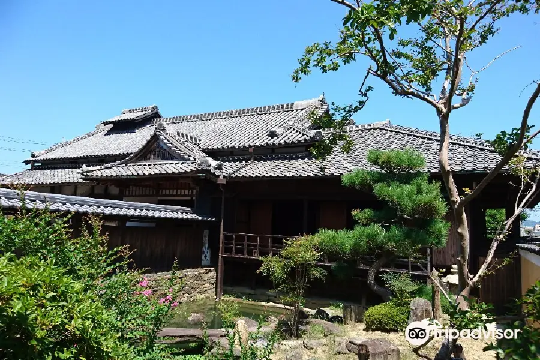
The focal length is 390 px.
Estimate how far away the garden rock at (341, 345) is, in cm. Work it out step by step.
Opposite edges: (341, 337), (341, 353)
Real size ≈ 32.0 cm
Size in the image = 353 − 337 = 16 px
Distance = focal length × real size ÷ size in the image = 390 × 32.0 ÷ 16 = 780.0 cm
